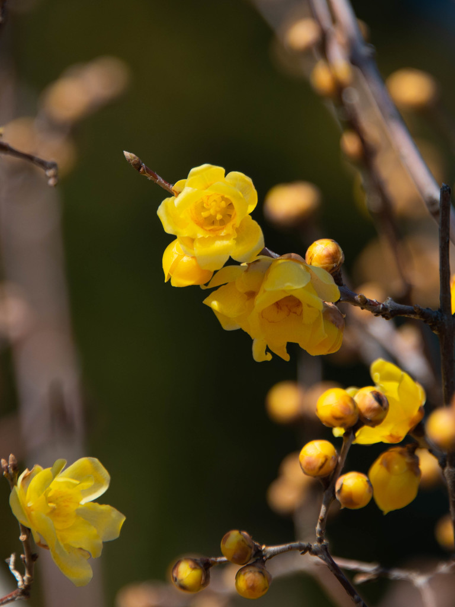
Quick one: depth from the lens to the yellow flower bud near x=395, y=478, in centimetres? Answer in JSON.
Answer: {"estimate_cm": 17.6}
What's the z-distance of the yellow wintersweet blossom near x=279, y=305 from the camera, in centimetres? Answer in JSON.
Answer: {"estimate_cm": 17.0}
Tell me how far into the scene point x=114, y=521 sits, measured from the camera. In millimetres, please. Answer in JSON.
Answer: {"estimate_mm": 176}
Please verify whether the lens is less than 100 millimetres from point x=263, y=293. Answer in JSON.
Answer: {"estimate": false}
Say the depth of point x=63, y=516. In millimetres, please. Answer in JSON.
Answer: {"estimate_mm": 176}
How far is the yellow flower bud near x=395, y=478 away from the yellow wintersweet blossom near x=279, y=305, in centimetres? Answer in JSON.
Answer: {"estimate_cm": 4.2}
